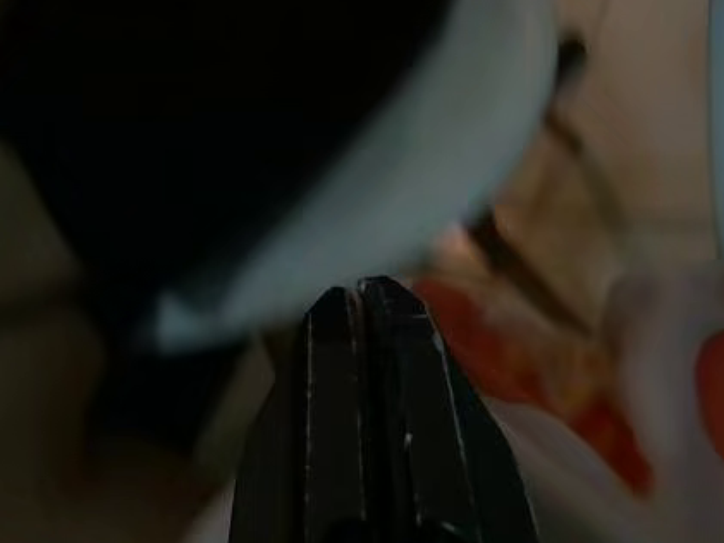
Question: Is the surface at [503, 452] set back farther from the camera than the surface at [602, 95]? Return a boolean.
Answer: False

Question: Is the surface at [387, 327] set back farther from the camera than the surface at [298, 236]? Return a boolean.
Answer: False

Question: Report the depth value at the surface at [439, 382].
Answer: Approx. 0.083 metres

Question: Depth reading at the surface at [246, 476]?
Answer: Approx. 0.077 metres

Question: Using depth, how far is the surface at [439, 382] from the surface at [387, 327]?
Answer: Approx. 0.010 metres

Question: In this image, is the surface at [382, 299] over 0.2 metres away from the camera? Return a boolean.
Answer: False

